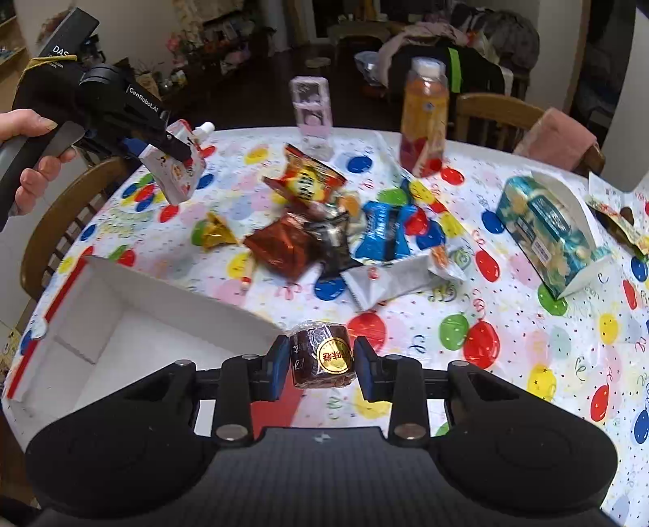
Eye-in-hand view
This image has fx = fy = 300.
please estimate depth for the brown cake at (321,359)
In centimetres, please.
14.0 cm.
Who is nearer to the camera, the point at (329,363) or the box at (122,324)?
The point at (329,363).
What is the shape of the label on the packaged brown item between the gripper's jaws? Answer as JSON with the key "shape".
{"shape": "round"}
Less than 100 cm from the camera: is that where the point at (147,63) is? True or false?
False.
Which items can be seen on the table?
There are wrapped snacks, a bottle with an orange drink, a pink translucent container, a teal package and an open white and red box.
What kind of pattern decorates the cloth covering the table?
Colorful balloons on white
